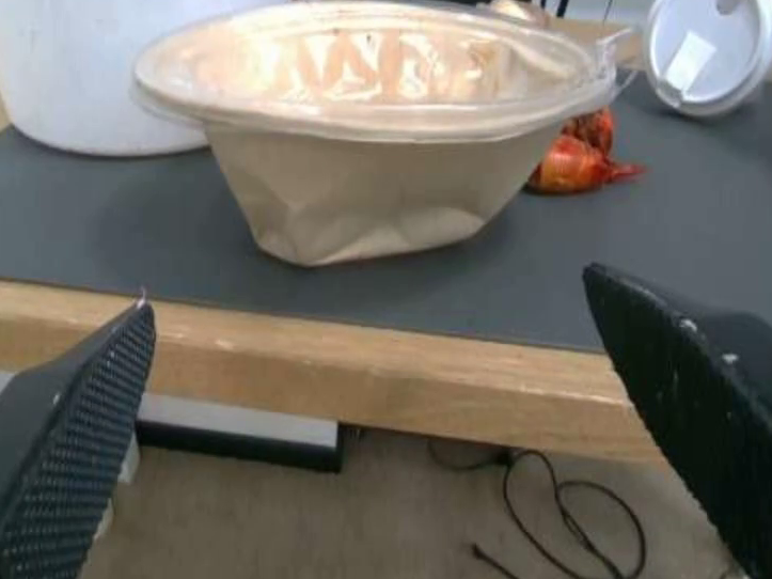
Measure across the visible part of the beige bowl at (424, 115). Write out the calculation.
True size ≈ 16.1 cm
Edges: (210, 147), (616, 88)
Apparent size = √((616 − 210)² + (147 − 88)²) = 410 px
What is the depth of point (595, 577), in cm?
100.5
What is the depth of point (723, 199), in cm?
30.3
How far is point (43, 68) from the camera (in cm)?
27.9
